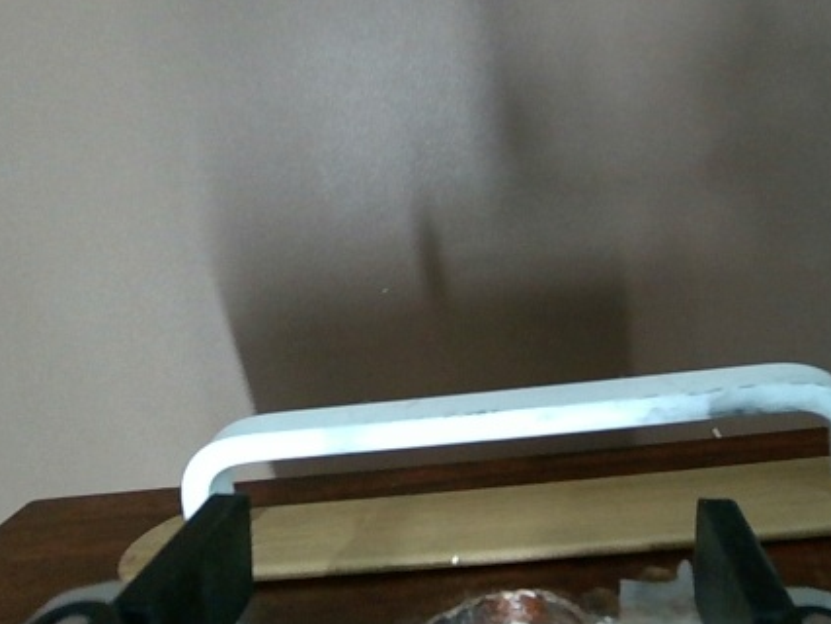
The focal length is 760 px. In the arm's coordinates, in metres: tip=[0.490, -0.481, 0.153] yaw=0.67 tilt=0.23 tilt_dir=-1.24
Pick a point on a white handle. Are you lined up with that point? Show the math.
White handle: pixel (539, 420)
Spot straight below the gripper: (527, 264)
Gap right in the picture: about 0.013 m
Gap up in the picture: about 0.015 m, after correcting for the viewing angle (in raw pixels, the point is below the landing spot)
Picture right, in the arm's axes = (cos(yaw), sin(yaw)) = (cos(0.67), sin(0.67)) = (0.784, 0.621)
Picture up, in the arm's axes = (-sin(yaw), cos(yaw)) = (-0.621, 0.784)
Move = gap right * picture right + gap up * picture up = 0.013 * (0.784, 0.621) + 0.015 * (-0.621, 0.784) = (0.001, 0.020) m
Goal = tip + move = (0.490, -0.481) + (0.001, 0.020) = (0.491, -0.461) m
Length of the move = sqrt(0.001^2 + 0.020^2) = 0.02002 m
Lined up (within 0.02 m)? 0.02002 >= 0.02, so no
